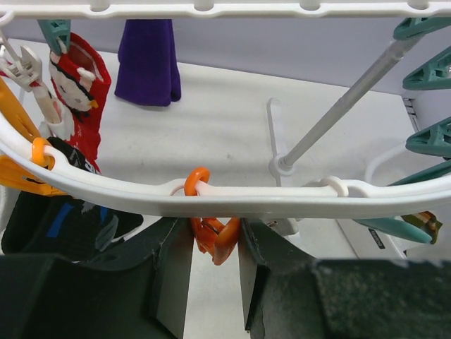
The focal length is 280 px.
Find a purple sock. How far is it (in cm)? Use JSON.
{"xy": [148, 60], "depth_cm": 54.1}
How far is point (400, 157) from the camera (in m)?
0.602
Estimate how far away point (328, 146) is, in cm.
73.7
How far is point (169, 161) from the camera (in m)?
0.593
